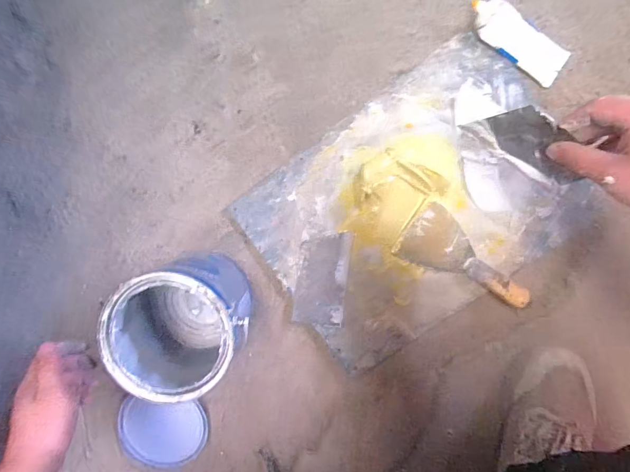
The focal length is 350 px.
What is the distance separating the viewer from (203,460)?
583mm

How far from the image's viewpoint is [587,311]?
52.6 cm

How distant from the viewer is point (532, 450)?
0.452 m

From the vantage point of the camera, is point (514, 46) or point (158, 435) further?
point (158, 435)

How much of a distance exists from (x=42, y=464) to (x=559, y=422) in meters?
0.589

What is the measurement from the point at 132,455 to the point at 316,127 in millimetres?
615

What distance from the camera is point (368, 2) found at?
1.663 feet

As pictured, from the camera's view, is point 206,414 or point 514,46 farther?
point 206,414

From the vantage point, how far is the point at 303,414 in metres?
0.565

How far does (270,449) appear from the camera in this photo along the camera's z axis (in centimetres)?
57.2

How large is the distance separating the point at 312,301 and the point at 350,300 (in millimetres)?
57

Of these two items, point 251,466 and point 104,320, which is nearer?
point 104,320

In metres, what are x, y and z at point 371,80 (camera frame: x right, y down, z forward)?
(0.080, -0.223, 0.512)

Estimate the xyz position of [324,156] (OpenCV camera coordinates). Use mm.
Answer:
(12, -117, 517)

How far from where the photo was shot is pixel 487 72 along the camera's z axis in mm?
501

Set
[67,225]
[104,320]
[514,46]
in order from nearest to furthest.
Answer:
[104,320] → [514,46] → [67,225]

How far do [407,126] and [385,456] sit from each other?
0.498 m

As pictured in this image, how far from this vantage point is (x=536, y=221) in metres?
0.524

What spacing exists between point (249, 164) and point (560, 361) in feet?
1.663

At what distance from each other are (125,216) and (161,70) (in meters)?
0.233

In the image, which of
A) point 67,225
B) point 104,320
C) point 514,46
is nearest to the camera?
point 104,320

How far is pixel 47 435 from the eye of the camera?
0.339 m

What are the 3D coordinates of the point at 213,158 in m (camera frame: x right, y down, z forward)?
(-0.157, -0.119, 0.534)
